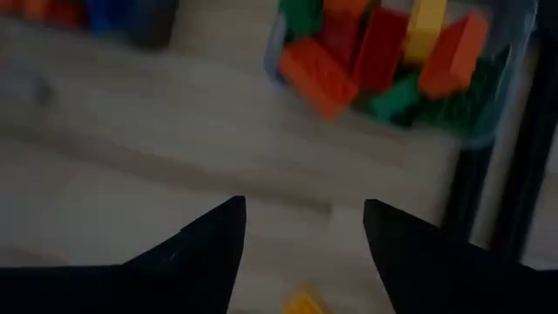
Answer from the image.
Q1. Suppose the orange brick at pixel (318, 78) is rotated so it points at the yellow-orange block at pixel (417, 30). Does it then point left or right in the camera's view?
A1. right

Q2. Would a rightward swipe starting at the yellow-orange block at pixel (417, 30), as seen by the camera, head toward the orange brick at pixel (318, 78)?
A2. no

